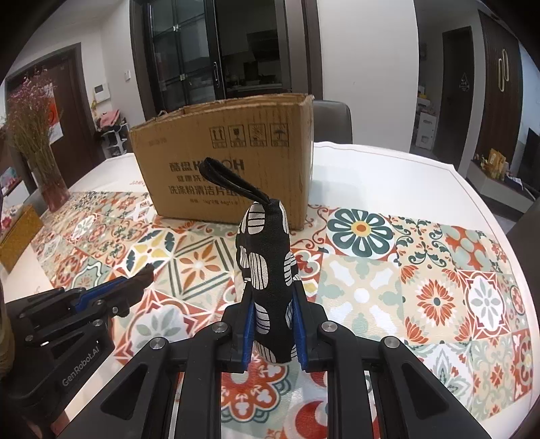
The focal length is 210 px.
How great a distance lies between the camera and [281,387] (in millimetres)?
132

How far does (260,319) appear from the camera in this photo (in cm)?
9.7

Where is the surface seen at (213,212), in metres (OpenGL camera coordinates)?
(-0.080, 0.027, -0.271)

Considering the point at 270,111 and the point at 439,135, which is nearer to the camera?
the point at 270,111

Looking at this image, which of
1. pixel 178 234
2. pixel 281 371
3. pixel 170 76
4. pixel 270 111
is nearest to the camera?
pixel 281 371

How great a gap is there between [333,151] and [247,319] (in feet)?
1.534

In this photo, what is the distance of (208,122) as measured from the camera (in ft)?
0.605

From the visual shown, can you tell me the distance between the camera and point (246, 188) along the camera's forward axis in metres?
0.084

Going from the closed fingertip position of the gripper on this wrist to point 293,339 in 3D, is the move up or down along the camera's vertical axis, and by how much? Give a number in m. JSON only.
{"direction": "down", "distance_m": 0.019}

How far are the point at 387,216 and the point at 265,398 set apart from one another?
27.2 centimetres

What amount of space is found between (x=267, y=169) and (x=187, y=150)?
0.097 meters

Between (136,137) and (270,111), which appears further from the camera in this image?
(136,137)

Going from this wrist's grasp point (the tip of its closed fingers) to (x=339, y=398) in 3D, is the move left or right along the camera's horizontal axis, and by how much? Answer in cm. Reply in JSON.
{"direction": "right", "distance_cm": 1.8}

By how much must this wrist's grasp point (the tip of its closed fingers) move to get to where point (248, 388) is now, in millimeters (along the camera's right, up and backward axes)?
(-21, -88, -2)

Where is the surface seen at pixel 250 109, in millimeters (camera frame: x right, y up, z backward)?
(-21, 114, -168)

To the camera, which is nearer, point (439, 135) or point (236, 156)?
point (236, 156)

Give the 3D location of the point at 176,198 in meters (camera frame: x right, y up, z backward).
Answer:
(-0.136, 0.048, -0.268)

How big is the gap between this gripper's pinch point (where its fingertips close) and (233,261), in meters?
0.115

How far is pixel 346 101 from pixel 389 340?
1.331 m

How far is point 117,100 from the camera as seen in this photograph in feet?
4.442

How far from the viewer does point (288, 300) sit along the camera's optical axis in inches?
3.80

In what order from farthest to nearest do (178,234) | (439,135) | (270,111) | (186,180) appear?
1. (439,135)
2. (178,234)
3. (186,180)
4. (270,111)

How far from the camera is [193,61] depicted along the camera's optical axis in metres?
1.128

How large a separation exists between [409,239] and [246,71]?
3.919 metres

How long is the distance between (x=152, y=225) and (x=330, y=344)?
1.055 feet

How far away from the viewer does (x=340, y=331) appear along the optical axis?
74mm

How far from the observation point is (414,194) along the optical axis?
312 mm
